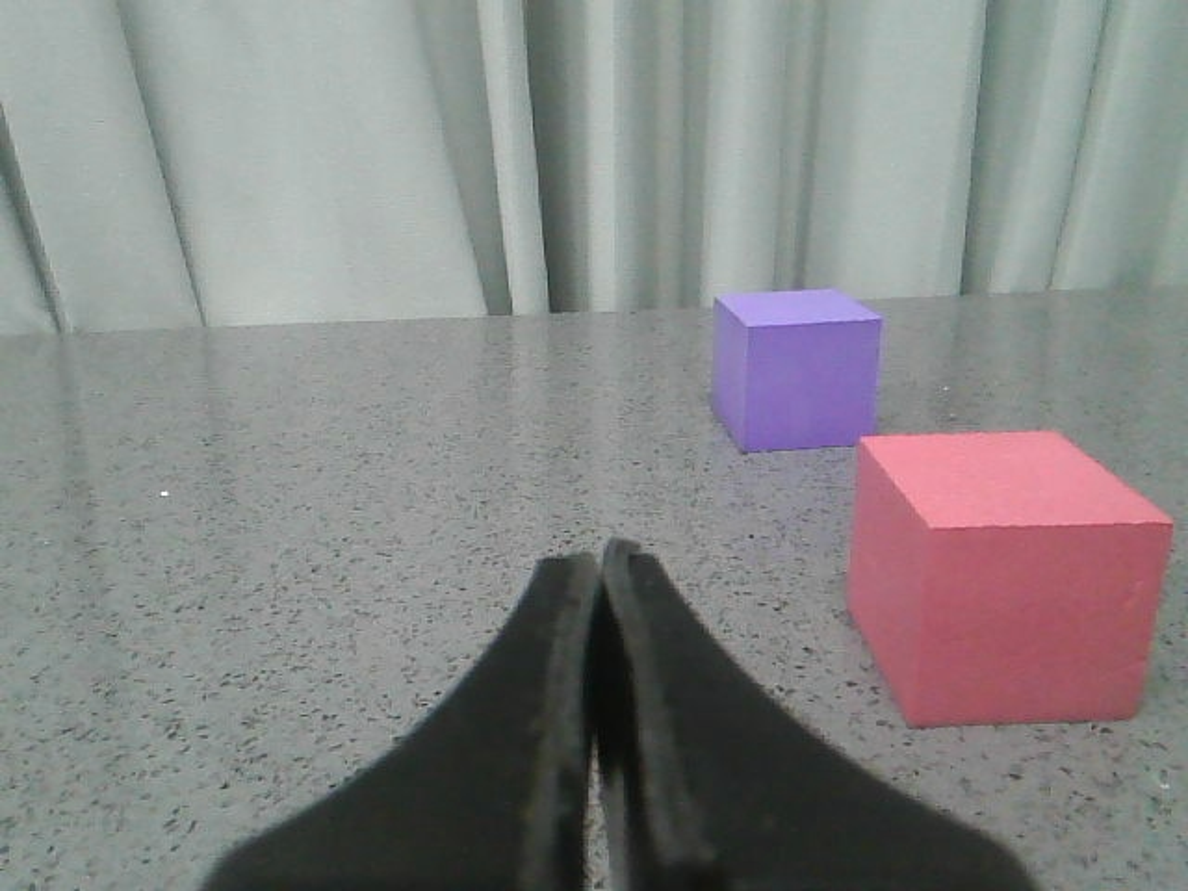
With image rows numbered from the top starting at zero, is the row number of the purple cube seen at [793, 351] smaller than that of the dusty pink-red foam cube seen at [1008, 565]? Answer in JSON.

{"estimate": "yes"}

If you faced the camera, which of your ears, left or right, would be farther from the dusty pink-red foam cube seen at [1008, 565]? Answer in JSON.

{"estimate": "right"}

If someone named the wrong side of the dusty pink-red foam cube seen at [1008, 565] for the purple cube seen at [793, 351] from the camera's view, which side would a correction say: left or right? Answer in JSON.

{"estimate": "left"}

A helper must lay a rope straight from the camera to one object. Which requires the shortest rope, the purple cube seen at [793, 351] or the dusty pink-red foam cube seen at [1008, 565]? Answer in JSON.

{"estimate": "the dusty pink-red foam cube"}

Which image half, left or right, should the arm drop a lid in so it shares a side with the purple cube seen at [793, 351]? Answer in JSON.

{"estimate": "right"}

